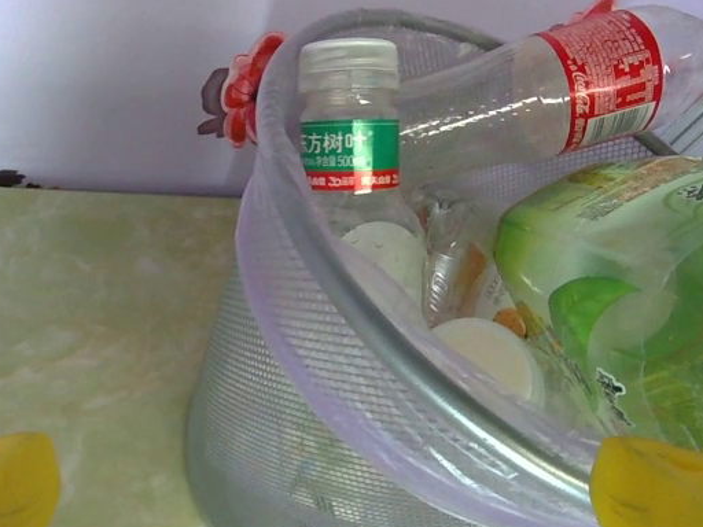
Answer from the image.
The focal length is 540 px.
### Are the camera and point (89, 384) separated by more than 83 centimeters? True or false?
False.

